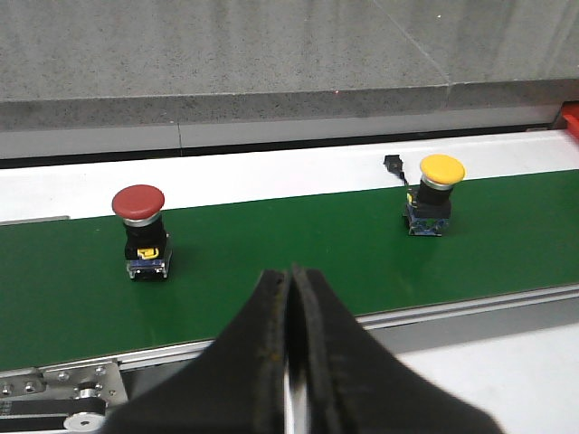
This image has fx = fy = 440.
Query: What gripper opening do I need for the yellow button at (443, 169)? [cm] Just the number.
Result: 3.7
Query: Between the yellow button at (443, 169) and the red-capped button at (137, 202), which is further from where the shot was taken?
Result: yellow button
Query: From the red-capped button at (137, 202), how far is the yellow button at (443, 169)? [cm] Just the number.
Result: 25.7
